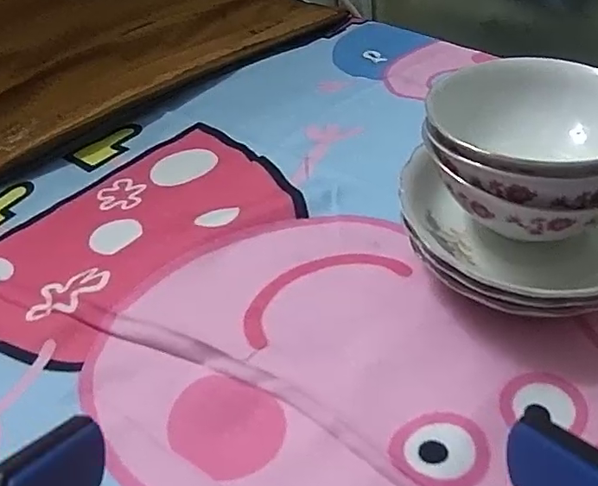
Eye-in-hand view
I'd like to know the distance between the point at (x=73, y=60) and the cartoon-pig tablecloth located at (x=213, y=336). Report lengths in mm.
329 mm

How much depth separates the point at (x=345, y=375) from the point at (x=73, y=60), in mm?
247 mm

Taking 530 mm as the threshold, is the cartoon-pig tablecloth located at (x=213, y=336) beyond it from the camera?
no

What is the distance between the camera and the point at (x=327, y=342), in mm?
255 mm

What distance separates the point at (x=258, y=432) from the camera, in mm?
224 mm

